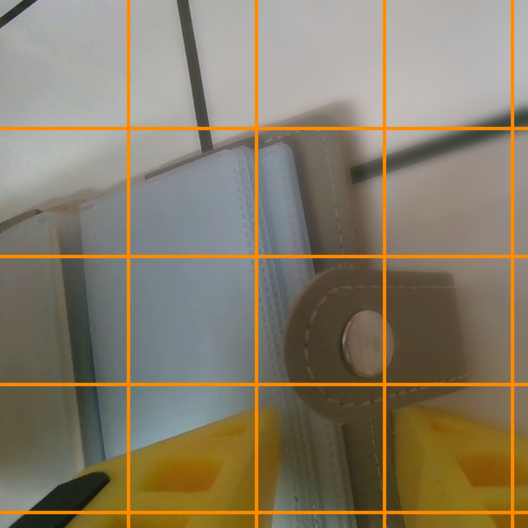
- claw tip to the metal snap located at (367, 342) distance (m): 0.04
